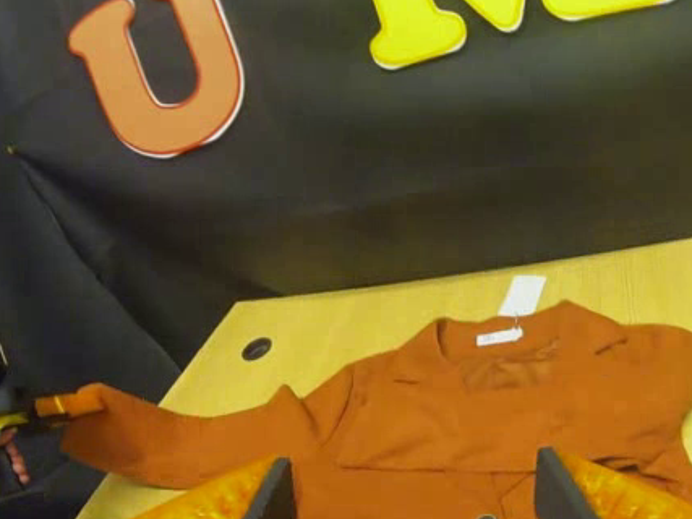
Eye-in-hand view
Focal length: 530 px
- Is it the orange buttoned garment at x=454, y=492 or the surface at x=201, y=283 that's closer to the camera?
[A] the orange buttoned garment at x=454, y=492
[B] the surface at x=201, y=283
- A
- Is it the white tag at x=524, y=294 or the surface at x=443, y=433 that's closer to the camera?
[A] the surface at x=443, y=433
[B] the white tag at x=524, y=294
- A
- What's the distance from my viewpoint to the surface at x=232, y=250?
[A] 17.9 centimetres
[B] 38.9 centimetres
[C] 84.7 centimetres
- C
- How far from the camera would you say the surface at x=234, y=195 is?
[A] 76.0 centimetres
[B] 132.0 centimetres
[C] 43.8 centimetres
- A
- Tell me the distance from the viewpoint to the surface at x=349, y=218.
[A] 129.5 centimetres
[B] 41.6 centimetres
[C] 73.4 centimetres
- C
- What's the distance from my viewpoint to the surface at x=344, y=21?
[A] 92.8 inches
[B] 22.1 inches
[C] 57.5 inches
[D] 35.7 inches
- B
